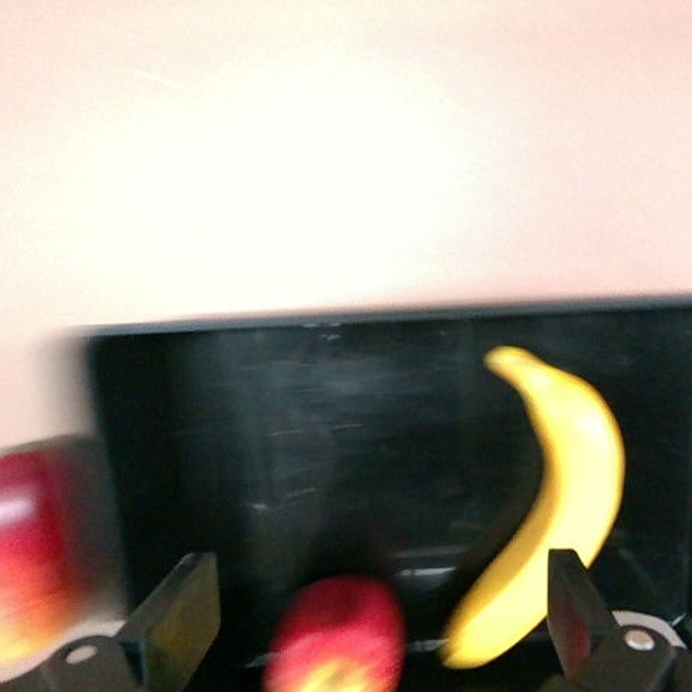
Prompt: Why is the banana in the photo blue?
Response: The banana isn't blue; it is yellow.

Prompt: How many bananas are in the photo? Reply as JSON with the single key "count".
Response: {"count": 1}

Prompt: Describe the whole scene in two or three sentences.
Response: A yellow banana and a red and yellow apple are in or over a black tray on a pale surface, with another red and yellow fruit, blurred, at the left edge. Two dark gripper fingers reach in from the bottom of the view. A bright glare washes out the pale surface above the tray.

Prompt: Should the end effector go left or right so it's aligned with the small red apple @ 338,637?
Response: left

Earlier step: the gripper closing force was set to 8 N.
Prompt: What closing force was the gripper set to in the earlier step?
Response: 8 N

